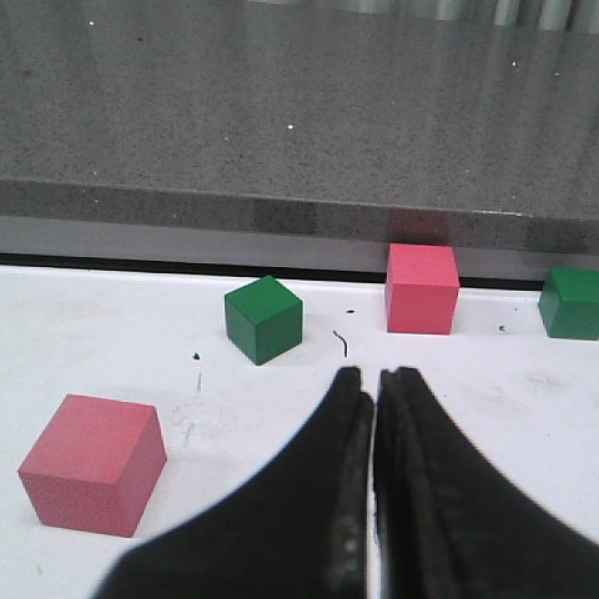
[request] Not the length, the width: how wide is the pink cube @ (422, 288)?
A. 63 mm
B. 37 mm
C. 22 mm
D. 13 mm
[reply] A
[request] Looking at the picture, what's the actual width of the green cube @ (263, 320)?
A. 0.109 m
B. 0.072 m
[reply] B
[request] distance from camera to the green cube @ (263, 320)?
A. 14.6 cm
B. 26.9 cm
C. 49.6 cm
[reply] C
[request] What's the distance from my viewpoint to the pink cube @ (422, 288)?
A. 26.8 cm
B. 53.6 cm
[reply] B
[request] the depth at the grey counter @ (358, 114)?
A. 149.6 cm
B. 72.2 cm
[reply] B
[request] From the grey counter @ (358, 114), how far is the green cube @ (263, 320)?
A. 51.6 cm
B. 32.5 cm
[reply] B
